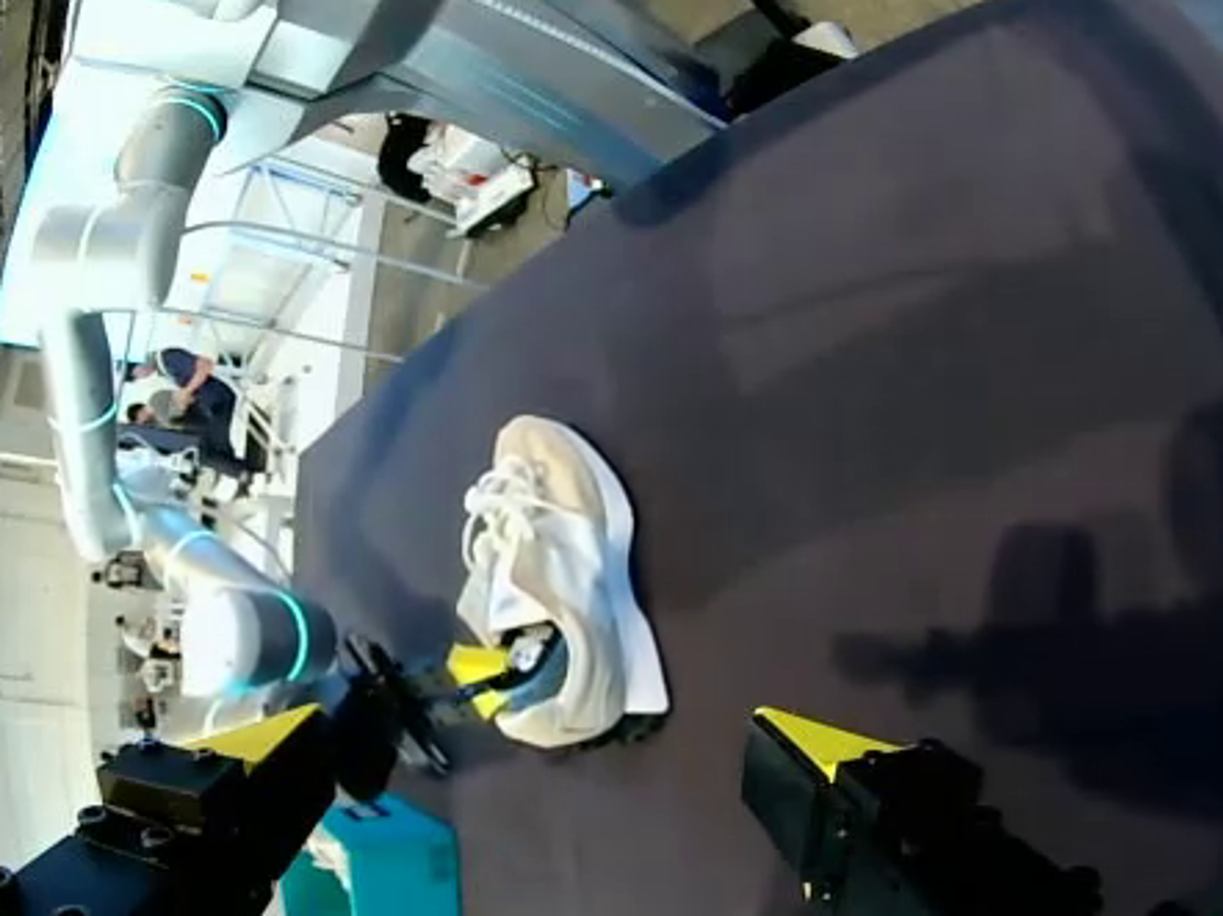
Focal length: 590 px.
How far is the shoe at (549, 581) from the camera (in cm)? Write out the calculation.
Real span ≈ 13.2 cm
Opposite edges: (461, 599), (629, 565)
Span in the image = √((629 - 461)² + (599 - 565)²) = 171 px
Depth = focal length × real span / span in the image = 590 × 13.2 / 171 = 45.5 cm
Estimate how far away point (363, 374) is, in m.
3.086
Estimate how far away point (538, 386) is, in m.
0.592
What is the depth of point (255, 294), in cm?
373.4
